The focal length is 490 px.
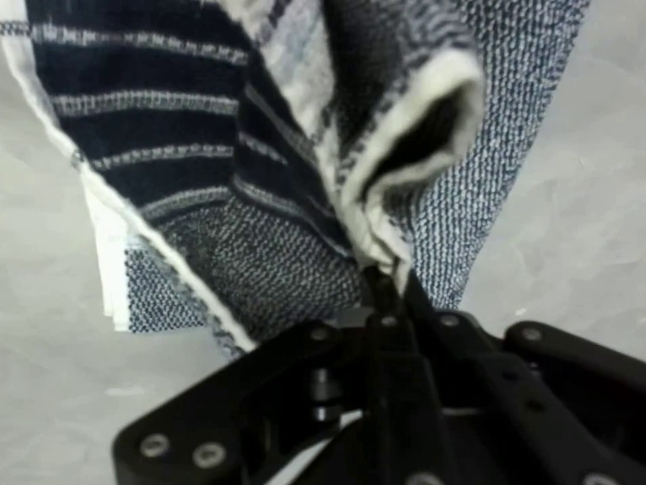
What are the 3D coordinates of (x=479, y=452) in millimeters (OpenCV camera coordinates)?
(27, 37, 87)

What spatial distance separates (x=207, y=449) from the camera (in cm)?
8.5

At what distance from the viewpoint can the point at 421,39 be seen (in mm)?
142

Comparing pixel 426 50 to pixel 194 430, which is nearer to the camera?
pixel 194 430

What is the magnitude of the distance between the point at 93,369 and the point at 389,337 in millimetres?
242

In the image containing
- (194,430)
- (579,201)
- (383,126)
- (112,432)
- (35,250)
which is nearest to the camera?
(194,430)

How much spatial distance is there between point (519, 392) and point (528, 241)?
0.245 meters

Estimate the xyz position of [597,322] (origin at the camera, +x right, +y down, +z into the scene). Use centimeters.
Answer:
(21.2, 6.2, 39.0)

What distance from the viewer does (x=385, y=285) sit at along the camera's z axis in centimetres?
15.2

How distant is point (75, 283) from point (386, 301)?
188mm

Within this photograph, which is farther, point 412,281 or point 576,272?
point 576,272

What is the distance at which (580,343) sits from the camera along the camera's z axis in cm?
12.0

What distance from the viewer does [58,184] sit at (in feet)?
0.724

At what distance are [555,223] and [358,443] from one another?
27.0 cm

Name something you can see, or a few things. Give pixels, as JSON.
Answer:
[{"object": "towel", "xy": [277, 263]}]

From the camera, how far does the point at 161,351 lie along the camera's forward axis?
30.0 cm

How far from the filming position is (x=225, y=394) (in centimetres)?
9.7

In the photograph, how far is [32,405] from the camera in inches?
11.94
